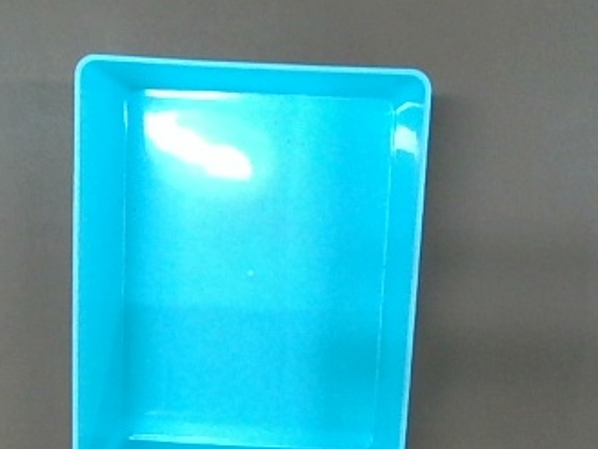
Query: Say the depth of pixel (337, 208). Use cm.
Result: 58.8
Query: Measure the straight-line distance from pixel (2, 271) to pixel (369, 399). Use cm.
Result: 33.0
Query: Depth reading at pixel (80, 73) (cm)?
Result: 47.9
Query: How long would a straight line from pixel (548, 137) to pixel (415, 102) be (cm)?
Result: 13.8
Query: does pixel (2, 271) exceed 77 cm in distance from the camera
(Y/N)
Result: N.
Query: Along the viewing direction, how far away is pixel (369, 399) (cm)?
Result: 60.0
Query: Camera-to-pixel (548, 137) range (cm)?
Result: 58.3
